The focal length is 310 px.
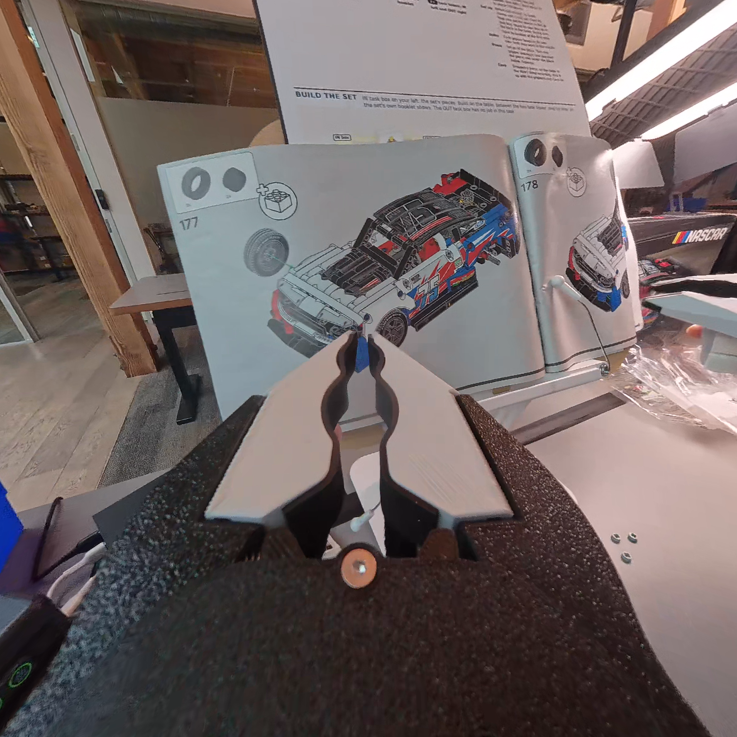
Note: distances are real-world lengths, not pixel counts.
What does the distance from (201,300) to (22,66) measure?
2364 millimetres

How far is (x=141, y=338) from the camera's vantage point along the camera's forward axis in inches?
81.03

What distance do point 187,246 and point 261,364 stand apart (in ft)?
0.275

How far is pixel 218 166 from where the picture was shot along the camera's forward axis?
0.193m

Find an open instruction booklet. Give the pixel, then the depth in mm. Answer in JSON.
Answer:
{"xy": [359, 246], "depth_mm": 212}

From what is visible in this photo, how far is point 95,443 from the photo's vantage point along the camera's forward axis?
5.020 feet

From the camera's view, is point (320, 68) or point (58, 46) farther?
point (58, 46)

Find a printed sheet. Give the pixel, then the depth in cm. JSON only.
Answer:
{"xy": [419, 58], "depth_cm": 24.3}

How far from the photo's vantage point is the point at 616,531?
313mm

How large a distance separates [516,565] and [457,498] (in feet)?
0.050

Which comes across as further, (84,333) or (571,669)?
(84,333)

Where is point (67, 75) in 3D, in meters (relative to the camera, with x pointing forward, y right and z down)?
(2.326, -2.260, -2.200)

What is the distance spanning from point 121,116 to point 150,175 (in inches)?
17.09

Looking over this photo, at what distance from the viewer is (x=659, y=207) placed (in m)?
0.510

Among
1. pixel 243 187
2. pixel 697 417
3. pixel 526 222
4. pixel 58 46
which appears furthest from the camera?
pixel 58 46

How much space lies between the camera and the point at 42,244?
406.4 cm

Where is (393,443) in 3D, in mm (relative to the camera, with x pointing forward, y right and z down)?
(80, 6, 19)

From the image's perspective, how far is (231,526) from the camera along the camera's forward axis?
6.2 cm

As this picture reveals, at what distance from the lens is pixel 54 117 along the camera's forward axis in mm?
1590
